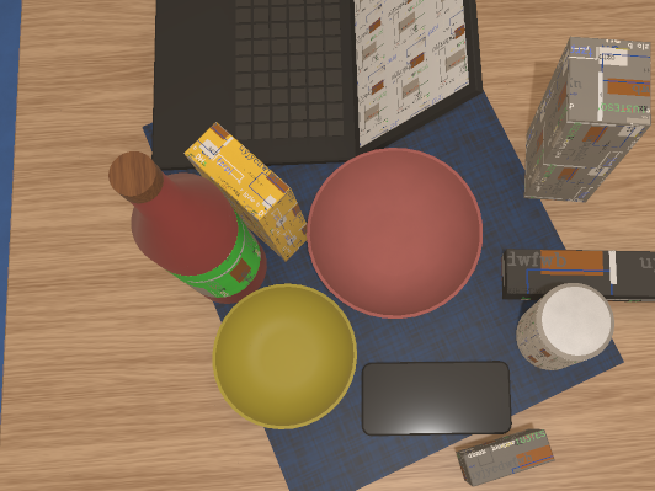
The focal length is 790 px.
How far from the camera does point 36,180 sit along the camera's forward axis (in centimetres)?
84.7

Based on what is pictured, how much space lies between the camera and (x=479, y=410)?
74.8cm

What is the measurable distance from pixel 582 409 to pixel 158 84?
21.43 inches

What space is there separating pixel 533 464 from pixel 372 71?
1.335 feet

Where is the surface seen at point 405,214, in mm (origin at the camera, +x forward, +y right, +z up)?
(801, 80, 31)

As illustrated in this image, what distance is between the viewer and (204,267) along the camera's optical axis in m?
0.64

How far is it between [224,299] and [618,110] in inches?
15.88

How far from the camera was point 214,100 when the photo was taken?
0.84m

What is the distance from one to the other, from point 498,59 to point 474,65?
19.9 cm

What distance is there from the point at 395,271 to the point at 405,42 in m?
0.22

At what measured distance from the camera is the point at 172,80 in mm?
846

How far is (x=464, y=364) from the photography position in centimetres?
75.9

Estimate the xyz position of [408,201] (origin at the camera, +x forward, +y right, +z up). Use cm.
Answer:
(80.2, 8.2, 4.5)

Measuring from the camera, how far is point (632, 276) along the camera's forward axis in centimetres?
73.4

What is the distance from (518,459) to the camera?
661 mm

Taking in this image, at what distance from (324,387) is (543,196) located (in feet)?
0.95

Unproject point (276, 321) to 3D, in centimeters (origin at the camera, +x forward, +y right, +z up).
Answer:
(78.7, -5.0, -7.5)

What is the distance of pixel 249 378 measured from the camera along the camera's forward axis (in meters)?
0.78
